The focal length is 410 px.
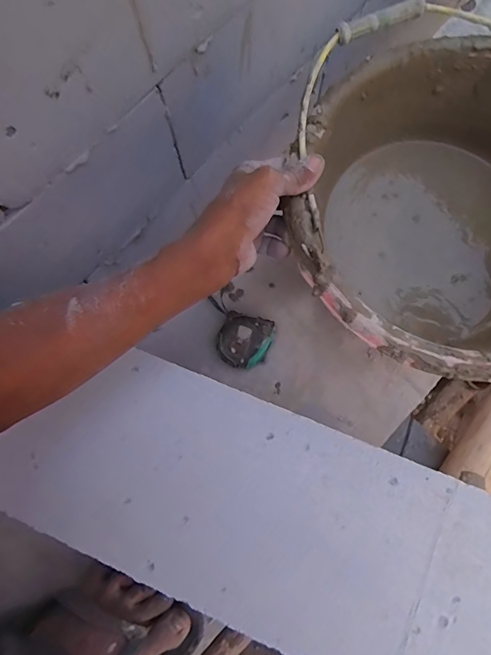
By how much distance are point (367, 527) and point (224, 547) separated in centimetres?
13.3

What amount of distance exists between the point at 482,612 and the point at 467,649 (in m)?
0.033

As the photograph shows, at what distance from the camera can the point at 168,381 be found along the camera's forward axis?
417 mm

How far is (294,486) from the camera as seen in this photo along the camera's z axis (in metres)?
0.385

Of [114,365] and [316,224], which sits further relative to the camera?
[114,365]

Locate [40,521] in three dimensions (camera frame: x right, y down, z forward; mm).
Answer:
(-203, 193, 403)

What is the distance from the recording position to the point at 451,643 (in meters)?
0.344

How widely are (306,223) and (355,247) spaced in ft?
0.319

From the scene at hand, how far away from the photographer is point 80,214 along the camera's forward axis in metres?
0.562

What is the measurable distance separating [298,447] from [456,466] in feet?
1.040

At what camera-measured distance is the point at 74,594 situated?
0.452 meters

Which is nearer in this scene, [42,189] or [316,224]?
[316,224]

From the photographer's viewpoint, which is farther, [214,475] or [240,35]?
[240,35]

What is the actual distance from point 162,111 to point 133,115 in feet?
0.157

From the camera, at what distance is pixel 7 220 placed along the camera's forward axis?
0.467m

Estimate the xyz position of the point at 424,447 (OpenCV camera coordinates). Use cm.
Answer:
(27.6, 18.5, 62.9)

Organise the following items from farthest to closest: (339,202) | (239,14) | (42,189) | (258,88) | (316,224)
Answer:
(258,88) → (239,14) → (42,189) → (339,202) → (316,224)

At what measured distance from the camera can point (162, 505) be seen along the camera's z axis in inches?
15.53

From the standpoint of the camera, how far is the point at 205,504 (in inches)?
15.41

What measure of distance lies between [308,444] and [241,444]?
65 mm

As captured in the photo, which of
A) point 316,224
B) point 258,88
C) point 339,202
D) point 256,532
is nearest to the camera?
point 316,224

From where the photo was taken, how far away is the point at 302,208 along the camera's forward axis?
339 millimetres

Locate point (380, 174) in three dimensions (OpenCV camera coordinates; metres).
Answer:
(0.140, -0.158, 0.429)
